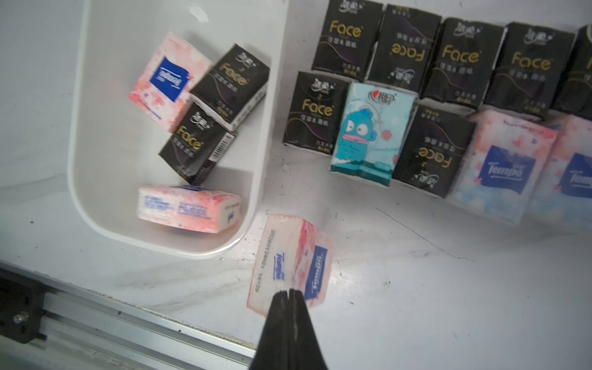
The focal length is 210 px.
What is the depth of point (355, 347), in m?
0.209
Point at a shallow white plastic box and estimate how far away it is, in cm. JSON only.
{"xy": [76, 128], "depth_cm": 17.5}
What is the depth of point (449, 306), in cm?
19.6
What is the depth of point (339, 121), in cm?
18.5
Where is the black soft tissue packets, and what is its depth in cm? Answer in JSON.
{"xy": [346, 38], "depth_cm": 18.0}
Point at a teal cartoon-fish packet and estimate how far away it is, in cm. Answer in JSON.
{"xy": [368, 135], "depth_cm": 17.2}
